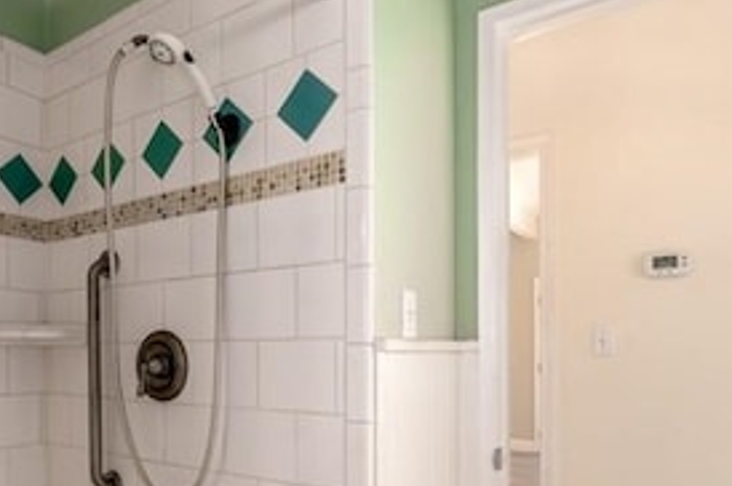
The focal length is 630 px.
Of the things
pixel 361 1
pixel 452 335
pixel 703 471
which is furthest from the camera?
pixel 703 471

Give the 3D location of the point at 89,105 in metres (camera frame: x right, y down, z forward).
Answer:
(-0.75, -0.36, 1.70)

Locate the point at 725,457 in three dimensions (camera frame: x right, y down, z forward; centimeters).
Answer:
(118, 75, 223)

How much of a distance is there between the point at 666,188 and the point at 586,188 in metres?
0.26

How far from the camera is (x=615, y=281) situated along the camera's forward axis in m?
2.51

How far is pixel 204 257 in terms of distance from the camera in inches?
55.8

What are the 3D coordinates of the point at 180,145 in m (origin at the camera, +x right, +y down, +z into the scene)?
(-0.45, -0.22, 1.50)

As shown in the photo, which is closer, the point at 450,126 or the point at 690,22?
the point at 450,126

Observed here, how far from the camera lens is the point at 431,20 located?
161 cm

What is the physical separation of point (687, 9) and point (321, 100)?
175 centimetres

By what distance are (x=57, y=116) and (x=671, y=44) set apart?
2.09 m

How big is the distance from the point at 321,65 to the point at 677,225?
1.63 meters

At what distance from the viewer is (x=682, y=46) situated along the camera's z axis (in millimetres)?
2537

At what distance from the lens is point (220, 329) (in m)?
1.34

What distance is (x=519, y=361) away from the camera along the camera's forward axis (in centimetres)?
700

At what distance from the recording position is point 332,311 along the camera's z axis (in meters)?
1.24

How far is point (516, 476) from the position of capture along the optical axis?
5.39 metres

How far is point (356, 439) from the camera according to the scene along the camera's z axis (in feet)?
3.86

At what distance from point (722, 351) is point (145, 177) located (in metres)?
1.96

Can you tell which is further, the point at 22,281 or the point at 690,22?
the point at 690,22

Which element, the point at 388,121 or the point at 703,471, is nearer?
the point at 388,121

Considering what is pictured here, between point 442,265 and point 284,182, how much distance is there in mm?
453

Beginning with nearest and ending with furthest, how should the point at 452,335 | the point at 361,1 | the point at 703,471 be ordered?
the point at 361,1 → the point at 452,335 → the point at 703,471
